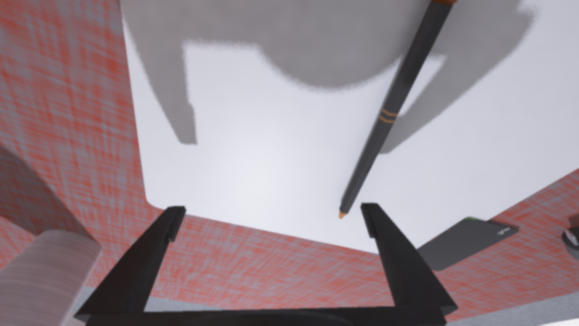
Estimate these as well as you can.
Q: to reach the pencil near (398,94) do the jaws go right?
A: Yes.
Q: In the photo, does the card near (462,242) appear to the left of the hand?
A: No.
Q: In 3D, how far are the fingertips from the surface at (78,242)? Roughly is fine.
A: Estimated at 20 cm.
